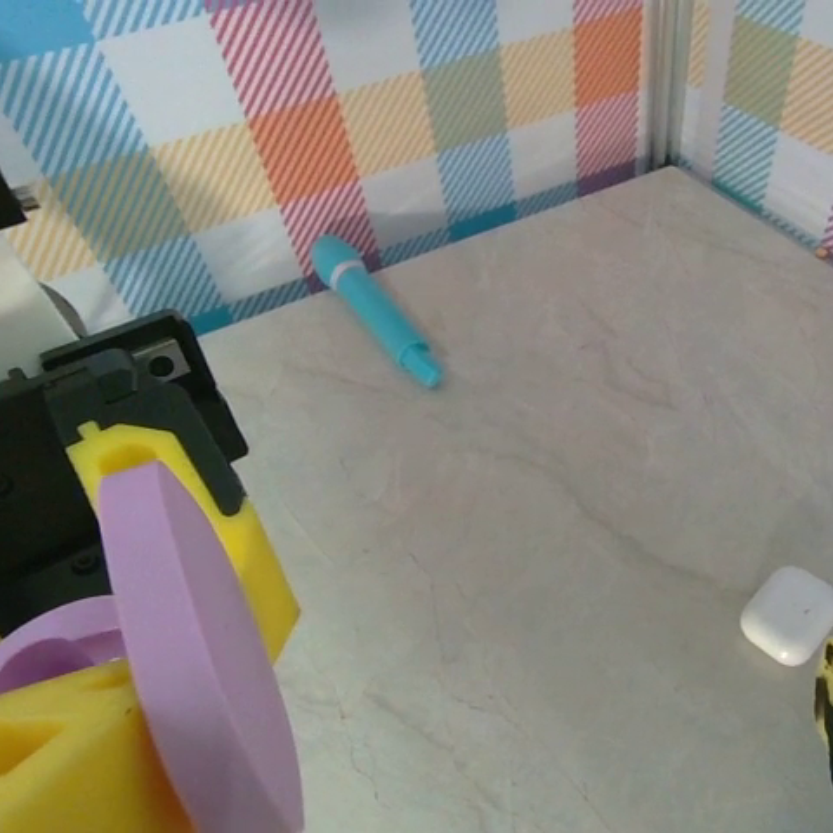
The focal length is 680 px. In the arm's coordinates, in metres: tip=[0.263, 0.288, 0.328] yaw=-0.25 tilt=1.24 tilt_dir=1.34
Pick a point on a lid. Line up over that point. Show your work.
Lid: pixel (196, 669)
Going straight down, the gripper lands: below the image
Gap right in the image ~ -0.035 m
Gap up in the image ~ -0.008 m (measured in the arm's xy plane; from this camera angle, the point appears above the landing spot)
Image right, in the arm's axes = (cos(yaw), sin(yaw)) = (cos(-0.25), sin(-0.25)) = (0.969, -0.247)
Image up, in the arm's axes = (-sin(yaw), cos(yaw)) = (0.247, 0.969)
Move = gap right * image right + gap up * image up = -0.035 * (0.969, -0.247) + (-0.008) * (0.247, 0.969) = (-0.036, 0.001) m
Target = tip + move = (0.263, 0.288) + (-0.036, 0.001) = (0.227, 0.289) m
Length of the move = sqrt((-0.036)**2 + 0.001**2) = 0.036 m
Lined up to begin with (within 0.02 m)? 0.036 >= 0.02, so no
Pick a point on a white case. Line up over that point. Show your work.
White case: pixel (792, 615)
Going straight down, the gripper lands: below the image
Gap right in the image ~ 0.148 m
Gap up in the image ~ 0.157 m
Image right, in the arm's axes = (cos(yaw), sin(yaw)) = (cos(-0.25), sin(-0.25)) = (0.969, -0.247)
Image up, in the arm's axes = (-sin(yaw), cos(yaw)) = (0.247, 0.969)
Move = gap right * image right + gap up * image up = 0.148 * (0.969, -0.247) + 0.157 * (0.247, 0.969) = (0.182, 0.116) m
Target = tip + move = (0.263, 0.288) + (0.182, 0.116) = (0.445, 0.404) m
Length of the move = sqrt(0.182**2 + 0.116**2) = 0.216 m
Lined up to begin with (within 0.02 m)? 0.216 >= 0.02, so no
